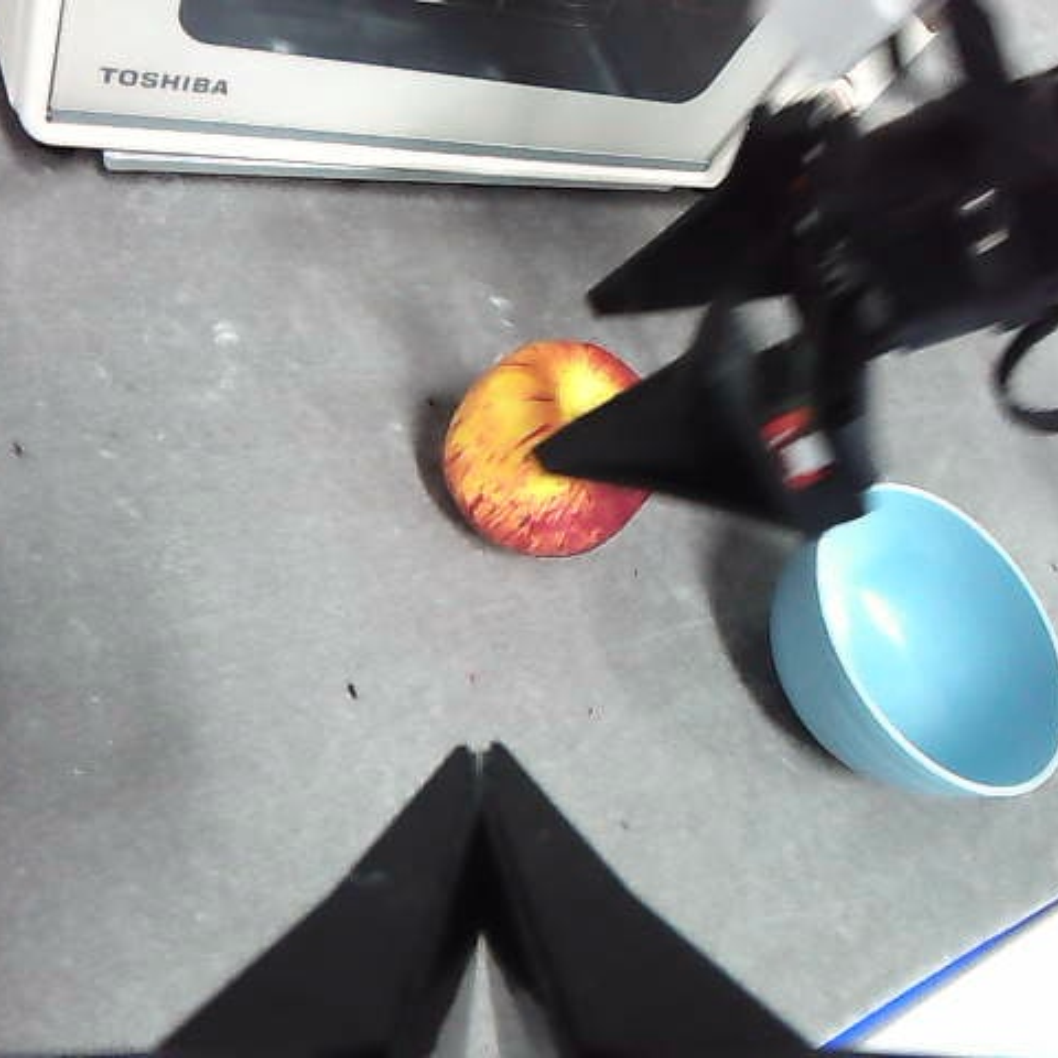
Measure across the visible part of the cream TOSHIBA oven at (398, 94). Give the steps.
Actual size ≈ 30.7 cm
Endpoints: (5, 94), (763, 94)
Size in the image = 763 − 5 = 758 px
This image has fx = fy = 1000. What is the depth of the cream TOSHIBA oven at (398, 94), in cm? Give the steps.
Distance from the camera = focal length × actual size ÷ size in the image = 1000 × 30.7 ÷ 758 = 40.5 cm
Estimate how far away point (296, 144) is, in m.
0.372
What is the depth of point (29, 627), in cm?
28.6
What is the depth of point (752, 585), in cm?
42.5
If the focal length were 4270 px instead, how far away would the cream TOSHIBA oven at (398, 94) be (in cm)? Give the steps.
Distance from the camera = focal length × actual size ÷ size in the image = 4270 × 30.7 ÷ 758 = 172.9 cm
